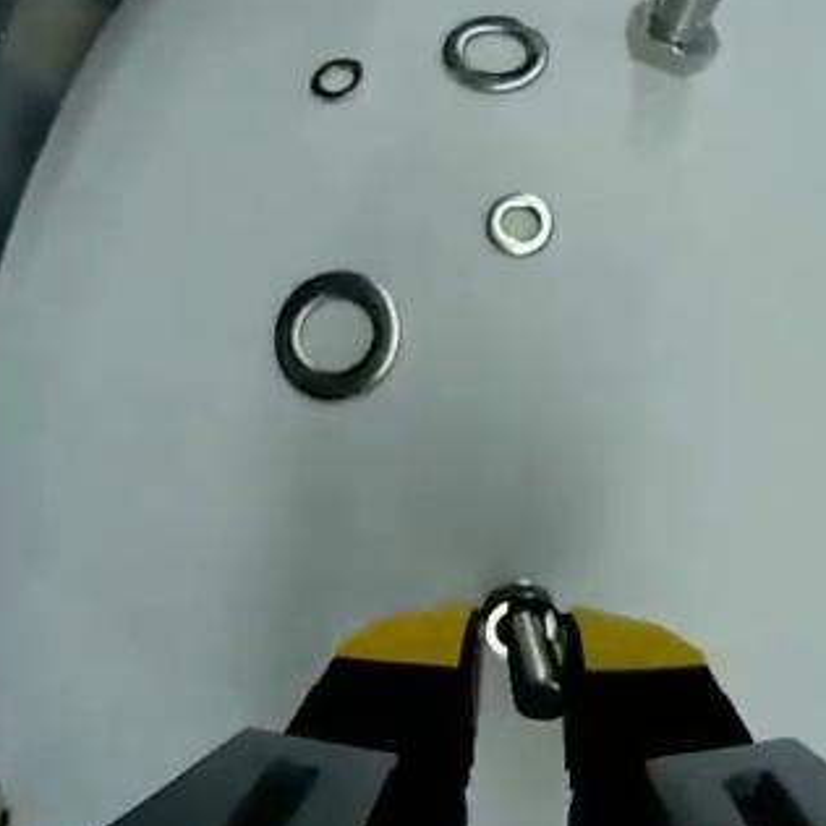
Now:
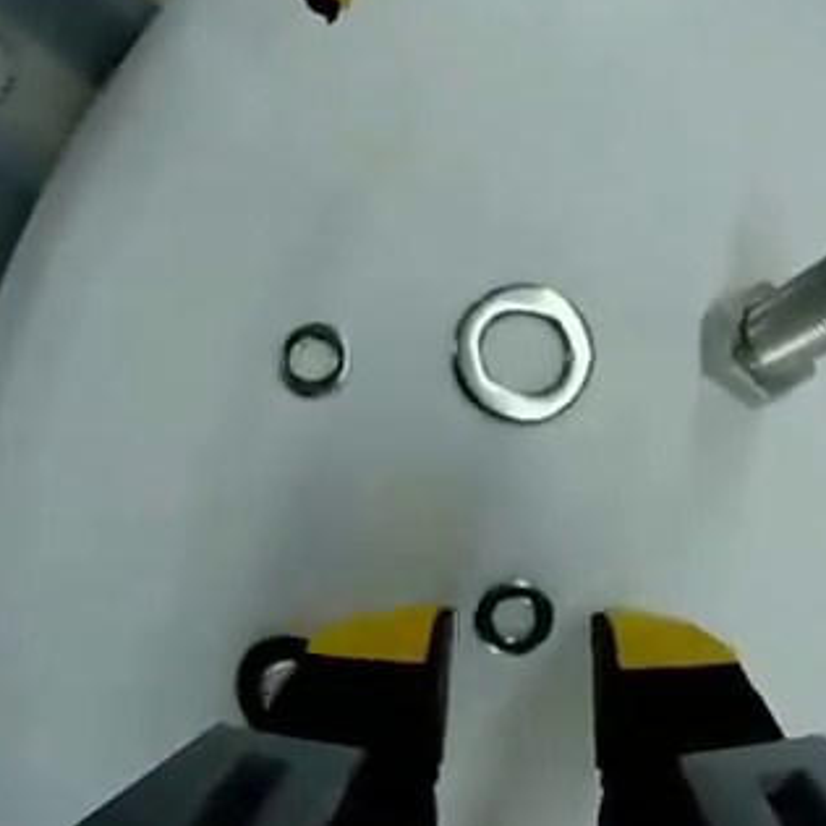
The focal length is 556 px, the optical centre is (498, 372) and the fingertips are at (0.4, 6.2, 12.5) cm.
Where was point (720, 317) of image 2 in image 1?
[637, 15]
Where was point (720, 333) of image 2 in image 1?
[638, 24]
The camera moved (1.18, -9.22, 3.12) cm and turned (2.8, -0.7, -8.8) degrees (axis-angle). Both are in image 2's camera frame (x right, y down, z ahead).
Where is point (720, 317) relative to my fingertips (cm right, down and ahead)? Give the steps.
Match in image 1: (637, 15)
Lens distortion: too large to triangulate
Estimated depth ≈ 14.7 cm
Right of the camera ≈ 6.2 cm
Down from the camera ≈ -1.6 cm
Offset = (right, down, depth) - fingertips = (6.2, -1.6, 14.7) - (0.4, 6.2, 12.5) = (5.8, -7.8, 2.2) cm
Between the fingers? no
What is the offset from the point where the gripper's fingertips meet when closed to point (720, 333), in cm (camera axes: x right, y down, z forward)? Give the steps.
Match in image 1: (638, 24)
Lens distortion: too large to triangulate
Estimated depth ≈ 14.6 cm
Right of the camera ≈ 6.2 cm
Down from the camera ≈ -1.1 cm
Offset = (right, down, depth) - fingertips = (6.2, -1.1, 14.6) - (0.4, 6.2, 12.5) = (5.8, -7.3, 2.1) cm
Between the fingers? no
